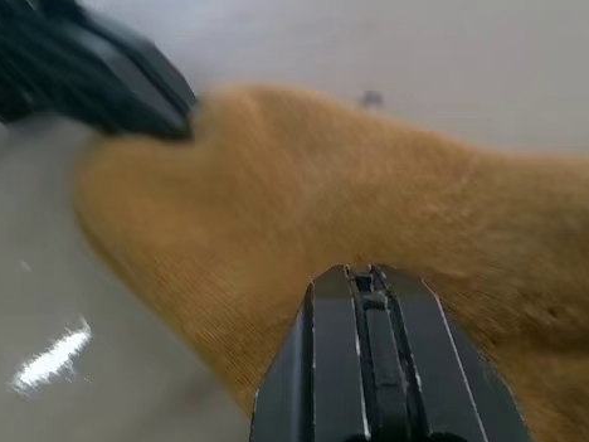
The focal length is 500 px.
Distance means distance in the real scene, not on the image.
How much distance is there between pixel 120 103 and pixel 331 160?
2.81 inches

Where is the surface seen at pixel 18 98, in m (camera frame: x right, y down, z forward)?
(-0.095, -0.042, 0.173)

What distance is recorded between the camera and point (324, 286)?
3.43 inches

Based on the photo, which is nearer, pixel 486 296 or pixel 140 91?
pixel 486 296

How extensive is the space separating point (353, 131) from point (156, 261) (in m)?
0.054

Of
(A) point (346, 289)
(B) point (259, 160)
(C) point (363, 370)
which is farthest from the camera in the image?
(B) point (259, 160)

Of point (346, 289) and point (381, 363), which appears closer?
point (381, 363)

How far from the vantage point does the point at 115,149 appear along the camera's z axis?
14.7 cm

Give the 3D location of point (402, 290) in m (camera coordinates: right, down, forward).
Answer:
(0.018, 0.012, 0.082)

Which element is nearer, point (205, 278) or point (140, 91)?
point (205, 278)

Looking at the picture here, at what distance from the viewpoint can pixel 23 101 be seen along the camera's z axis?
174mm

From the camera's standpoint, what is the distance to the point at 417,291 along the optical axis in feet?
0.268

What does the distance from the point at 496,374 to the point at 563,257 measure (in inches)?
1.20

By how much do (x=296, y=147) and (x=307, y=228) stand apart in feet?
0.075

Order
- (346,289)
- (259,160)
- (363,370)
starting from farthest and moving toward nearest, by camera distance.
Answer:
(259,160) → (346,289) → (363,370)

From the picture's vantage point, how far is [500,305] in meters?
0.085

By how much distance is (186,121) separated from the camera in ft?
0.461

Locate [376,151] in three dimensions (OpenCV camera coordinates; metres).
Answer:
(0.018, -0.015, 0.111)

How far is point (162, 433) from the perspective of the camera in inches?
4.08

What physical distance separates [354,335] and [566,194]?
0.154ft

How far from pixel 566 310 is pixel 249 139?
7.9cm

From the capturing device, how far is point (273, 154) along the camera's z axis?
0.397ft

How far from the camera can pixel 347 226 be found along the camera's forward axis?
10.4 centimetres
